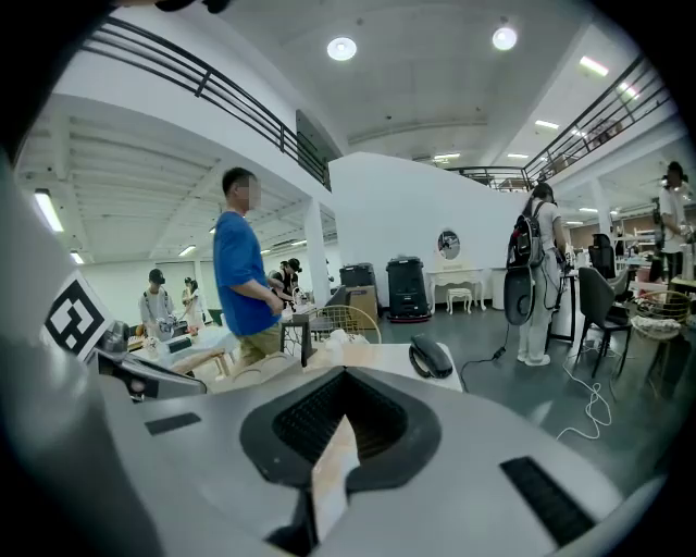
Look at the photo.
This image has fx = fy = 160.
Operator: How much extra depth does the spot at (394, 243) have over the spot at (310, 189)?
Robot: 0.41 m
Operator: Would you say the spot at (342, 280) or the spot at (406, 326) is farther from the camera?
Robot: The spot at (342, 280)
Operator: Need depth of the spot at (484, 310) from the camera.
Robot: 2.29 m
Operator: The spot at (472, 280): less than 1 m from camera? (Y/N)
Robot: N
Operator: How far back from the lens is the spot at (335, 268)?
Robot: 4.66 m
